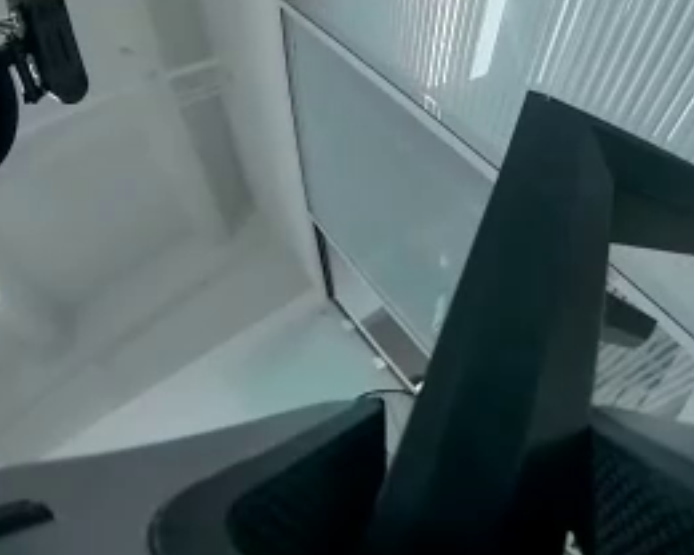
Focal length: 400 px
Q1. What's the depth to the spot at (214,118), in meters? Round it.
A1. roughly 2.61 m

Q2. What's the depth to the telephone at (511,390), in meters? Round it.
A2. roughly 0.09 m

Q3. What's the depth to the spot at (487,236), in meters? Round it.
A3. roughly 0.11 m

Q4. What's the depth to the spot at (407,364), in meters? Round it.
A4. roughly 2.53 m

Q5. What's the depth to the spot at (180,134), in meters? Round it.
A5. roughly 2.50 m

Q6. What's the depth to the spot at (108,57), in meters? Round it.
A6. roughly 1.91 m

